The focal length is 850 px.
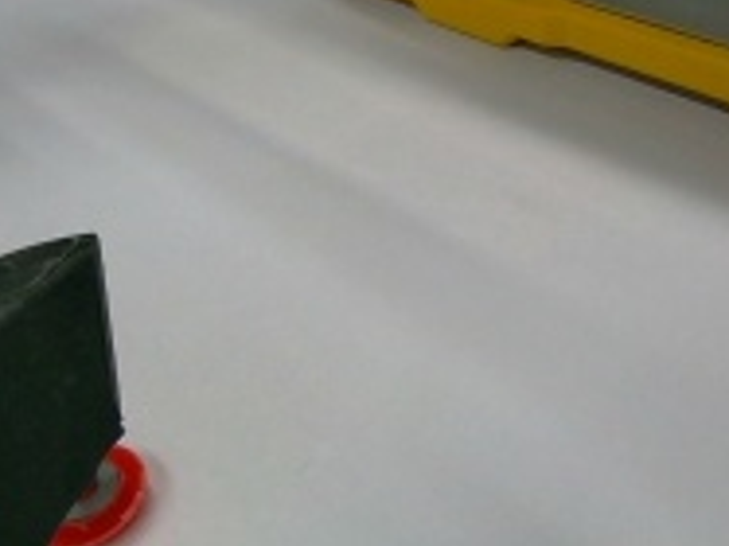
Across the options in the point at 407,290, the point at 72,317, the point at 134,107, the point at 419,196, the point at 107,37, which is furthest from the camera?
the point at 107,37

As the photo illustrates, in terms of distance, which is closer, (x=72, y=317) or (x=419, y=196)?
(x=72, y=317)

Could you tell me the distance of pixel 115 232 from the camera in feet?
0.985

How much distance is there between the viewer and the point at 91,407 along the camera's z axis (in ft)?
0.298

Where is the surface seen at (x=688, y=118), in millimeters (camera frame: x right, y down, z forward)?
(119, -56, 299)

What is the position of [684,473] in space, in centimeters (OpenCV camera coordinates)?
(7.4, 4.6, 19.2)

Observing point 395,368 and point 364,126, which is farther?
point 364,126

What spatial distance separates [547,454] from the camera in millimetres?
203

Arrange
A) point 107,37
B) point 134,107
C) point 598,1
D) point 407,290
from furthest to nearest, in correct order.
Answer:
point 107,37 > point 134,107 > point 598,1 > point 407,290

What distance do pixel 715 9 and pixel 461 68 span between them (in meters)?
0.107

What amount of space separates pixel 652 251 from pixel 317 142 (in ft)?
0.445

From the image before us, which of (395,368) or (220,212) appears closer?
(395,368)

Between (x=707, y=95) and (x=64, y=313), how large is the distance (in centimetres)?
26.7

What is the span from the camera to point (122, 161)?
33.3cm

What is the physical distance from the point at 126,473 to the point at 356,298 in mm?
79

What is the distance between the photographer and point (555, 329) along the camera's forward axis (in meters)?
0.233

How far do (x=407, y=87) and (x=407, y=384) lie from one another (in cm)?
15.9

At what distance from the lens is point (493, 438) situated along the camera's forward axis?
209 millimetres

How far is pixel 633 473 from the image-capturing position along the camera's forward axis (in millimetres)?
195

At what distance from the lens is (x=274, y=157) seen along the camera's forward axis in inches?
12.62

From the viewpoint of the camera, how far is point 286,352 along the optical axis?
0.798 feet

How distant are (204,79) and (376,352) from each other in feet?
0.623

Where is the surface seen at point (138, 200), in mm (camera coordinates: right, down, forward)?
(-80, -26, 312)
